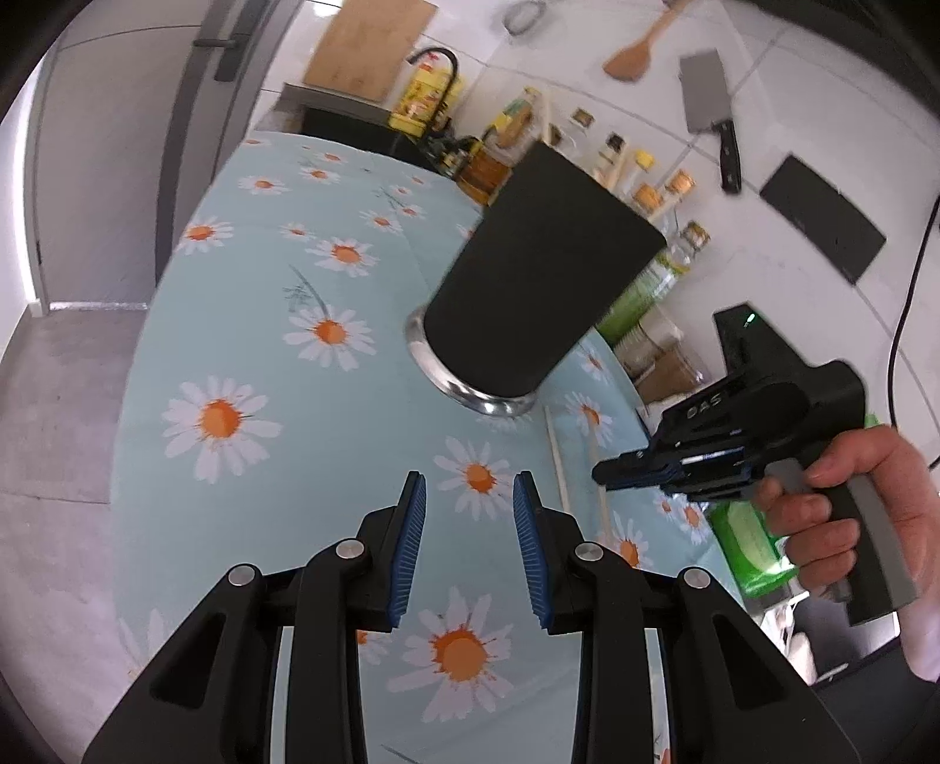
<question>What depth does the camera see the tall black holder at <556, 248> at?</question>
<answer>Close to 7.0 inches.</answer>
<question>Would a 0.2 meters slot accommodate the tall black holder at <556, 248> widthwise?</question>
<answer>yes</answer>
